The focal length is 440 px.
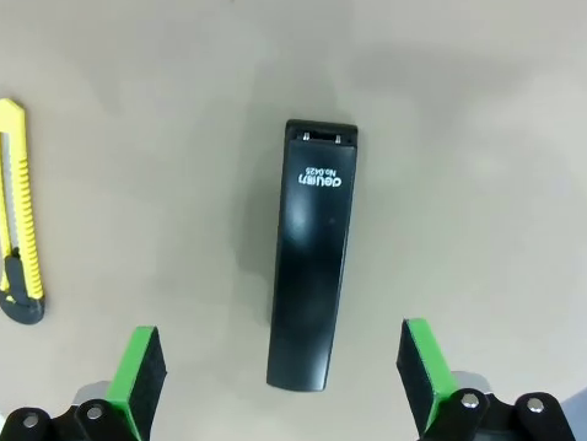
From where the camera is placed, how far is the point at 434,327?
0.24 metres

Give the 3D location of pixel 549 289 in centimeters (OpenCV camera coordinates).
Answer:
(14.6, 4.0, 22.3)

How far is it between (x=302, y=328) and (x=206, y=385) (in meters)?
0.12

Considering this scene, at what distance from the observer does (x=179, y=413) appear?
282mm

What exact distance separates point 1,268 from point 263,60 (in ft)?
0.69

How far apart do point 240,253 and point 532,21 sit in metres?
0.18

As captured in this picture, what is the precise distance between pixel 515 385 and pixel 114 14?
316 mm

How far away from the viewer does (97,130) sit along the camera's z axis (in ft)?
0.66

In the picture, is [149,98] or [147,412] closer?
[147,412]

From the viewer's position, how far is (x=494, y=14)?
0.17 metres

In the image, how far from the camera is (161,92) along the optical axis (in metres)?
0.19

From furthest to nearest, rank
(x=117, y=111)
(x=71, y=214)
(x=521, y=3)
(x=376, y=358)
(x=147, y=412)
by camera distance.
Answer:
(x=376, y=358)
(x=71, y=214)
(x=117, y=111)
(x=521, y=3)
(x=147, y=412)

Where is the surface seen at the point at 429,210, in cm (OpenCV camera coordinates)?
(6.6, -0.4, 20.8)

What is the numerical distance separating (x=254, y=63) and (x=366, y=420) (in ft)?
0.75

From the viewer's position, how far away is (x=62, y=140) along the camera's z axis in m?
0.20

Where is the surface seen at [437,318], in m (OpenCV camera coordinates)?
(0.080, 0.055, 0.234)

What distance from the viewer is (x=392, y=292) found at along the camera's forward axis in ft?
0.75

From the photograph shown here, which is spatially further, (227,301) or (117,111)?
(227,301)

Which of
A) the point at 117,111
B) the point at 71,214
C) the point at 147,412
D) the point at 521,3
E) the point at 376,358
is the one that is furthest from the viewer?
the point at 376,358

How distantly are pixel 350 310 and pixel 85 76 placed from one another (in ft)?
0.59

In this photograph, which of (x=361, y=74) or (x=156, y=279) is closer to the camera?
(x=361, y=74)

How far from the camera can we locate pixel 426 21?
0.565ft

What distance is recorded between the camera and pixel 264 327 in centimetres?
24.3
